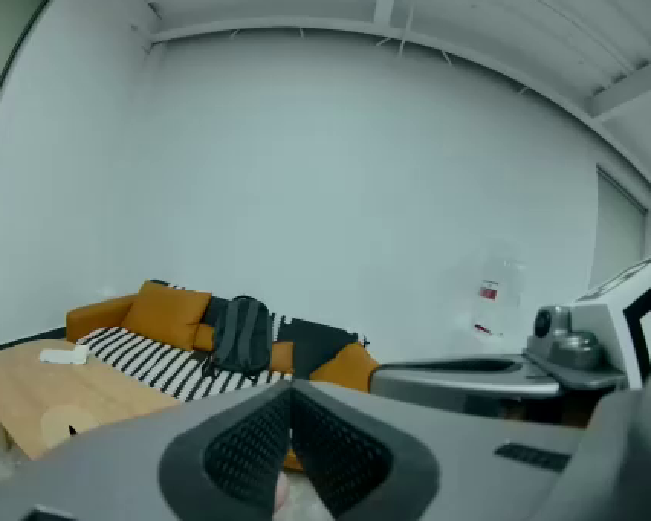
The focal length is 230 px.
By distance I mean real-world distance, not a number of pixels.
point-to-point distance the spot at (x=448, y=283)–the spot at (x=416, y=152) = 0.85 meters
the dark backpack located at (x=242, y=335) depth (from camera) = 1.16 meters
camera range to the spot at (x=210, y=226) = 1.41 meters
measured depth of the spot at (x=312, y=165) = 1.41 meters
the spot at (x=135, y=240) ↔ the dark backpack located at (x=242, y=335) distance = 1.18 meters
